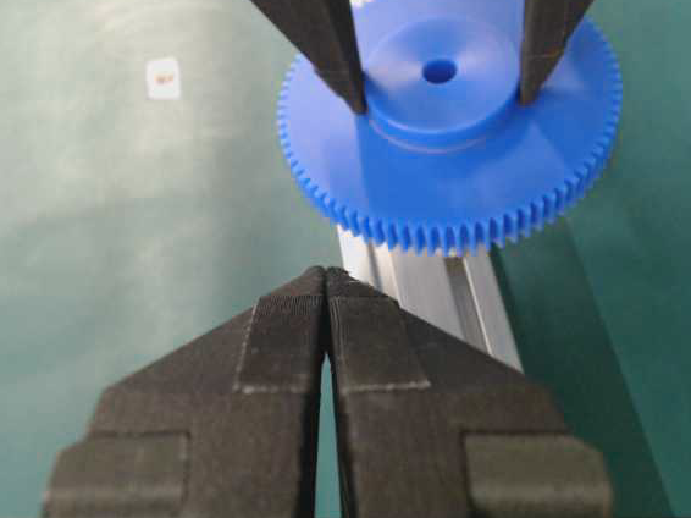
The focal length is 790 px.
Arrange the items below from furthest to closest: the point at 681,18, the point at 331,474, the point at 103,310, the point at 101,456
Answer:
the point at 681,18, the point at 103,310, the point at 331,474, the point at 101,456

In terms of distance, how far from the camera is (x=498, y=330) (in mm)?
318

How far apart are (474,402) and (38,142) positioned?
0.377 metres

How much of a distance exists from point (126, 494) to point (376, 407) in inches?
1.18

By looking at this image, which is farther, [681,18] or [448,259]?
[681,18]

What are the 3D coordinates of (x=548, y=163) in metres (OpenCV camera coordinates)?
(0.051, -0.024, 0.200)

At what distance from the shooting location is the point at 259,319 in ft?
0.396

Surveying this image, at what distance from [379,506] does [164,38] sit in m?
0.415

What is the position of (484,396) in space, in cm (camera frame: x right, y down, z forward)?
(1.6, 1.6, 9.3)

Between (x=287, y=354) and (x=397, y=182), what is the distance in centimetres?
10.8

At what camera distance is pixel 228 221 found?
0.376 metres

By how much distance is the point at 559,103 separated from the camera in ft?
0.683

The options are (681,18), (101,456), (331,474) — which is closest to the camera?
(101,456)

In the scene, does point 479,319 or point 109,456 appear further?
point 479,319

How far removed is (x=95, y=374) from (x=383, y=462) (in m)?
0.282

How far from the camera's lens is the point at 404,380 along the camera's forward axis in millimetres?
98

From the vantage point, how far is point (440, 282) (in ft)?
1.081

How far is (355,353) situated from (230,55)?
358 mm

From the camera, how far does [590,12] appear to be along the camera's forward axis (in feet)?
1.415

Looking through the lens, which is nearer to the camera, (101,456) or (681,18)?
(101,456)

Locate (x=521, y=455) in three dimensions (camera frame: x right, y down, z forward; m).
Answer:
(0.018, 0.020, 0.080)

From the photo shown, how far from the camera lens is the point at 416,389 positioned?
96mm

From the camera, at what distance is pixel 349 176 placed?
0.212 metres
